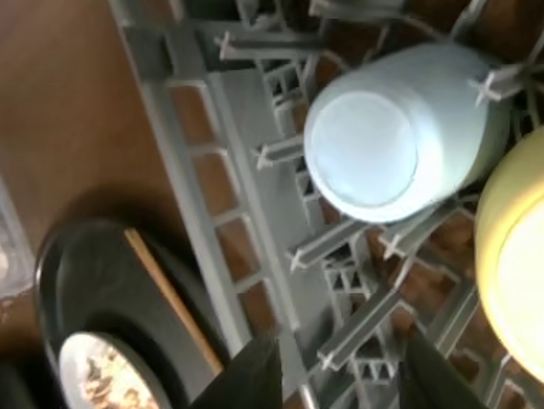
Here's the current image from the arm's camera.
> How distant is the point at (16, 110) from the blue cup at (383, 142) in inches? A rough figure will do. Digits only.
20
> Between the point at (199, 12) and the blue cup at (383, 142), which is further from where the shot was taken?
point at (199, 12)
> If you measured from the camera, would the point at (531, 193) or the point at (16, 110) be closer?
point at (531, 193)
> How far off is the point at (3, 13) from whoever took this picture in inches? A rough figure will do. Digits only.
20
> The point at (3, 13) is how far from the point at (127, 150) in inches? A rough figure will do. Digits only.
8
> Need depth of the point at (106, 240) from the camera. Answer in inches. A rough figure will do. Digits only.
20
